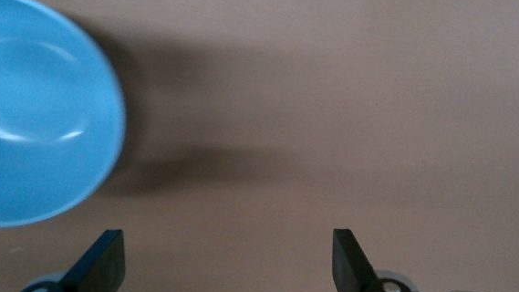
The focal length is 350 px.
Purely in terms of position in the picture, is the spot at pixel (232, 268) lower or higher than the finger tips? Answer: lower
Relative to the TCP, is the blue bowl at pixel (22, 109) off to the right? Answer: no
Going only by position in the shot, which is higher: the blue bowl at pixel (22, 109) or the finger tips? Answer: the blue bowl at pixel (22, 109)
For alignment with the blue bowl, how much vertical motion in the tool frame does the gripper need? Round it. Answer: up: 2 inches
